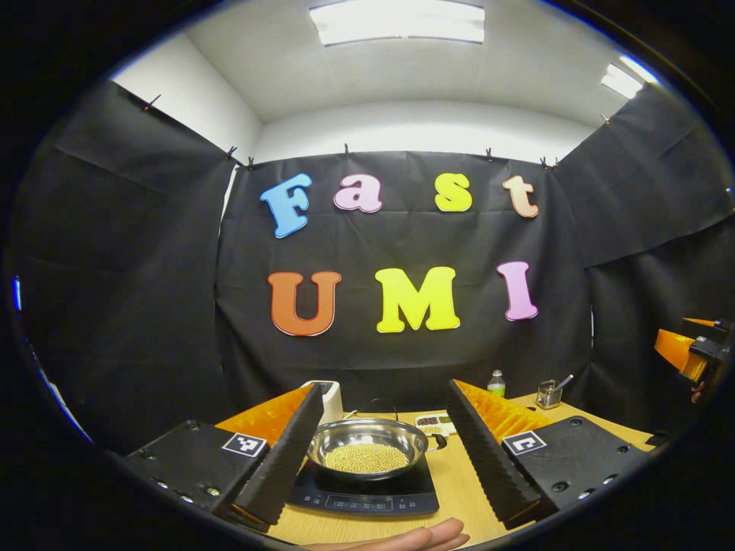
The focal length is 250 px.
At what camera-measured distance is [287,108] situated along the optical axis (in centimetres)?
189.4

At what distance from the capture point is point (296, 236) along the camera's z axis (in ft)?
3.427

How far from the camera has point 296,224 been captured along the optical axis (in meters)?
1.055

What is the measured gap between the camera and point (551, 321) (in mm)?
813

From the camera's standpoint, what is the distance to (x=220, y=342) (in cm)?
88.9

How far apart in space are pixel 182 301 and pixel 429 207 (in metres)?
1.147

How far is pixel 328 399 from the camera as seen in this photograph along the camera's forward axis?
1.926ft

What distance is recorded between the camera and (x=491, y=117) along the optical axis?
1.518 meters

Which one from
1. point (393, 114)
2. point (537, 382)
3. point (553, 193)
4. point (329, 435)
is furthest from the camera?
point (393, 114)

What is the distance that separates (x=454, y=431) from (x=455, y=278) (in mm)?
666

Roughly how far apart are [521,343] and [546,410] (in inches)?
14.96

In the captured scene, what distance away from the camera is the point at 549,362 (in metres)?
0.756

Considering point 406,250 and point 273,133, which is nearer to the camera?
point 406,250

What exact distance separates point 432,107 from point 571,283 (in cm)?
205.4

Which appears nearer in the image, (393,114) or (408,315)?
(408,315)

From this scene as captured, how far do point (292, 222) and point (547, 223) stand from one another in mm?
1214

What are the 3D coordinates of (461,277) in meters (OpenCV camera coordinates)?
(0.388, 0.008, 0.961)

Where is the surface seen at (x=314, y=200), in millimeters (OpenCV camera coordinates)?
(-256, -403, 1089)

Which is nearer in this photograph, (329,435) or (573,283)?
(329,435)

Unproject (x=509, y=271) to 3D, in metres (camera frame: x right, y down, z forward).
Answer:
(0.605, -0.023, 0.922)

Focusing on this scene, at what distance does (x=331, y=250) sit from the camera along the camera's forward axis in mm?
1022

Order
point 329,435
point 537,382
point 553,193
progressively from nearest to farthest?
point 329,435
point 537,382
point 553,193

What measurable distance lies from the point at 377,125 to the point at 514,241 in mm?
1573
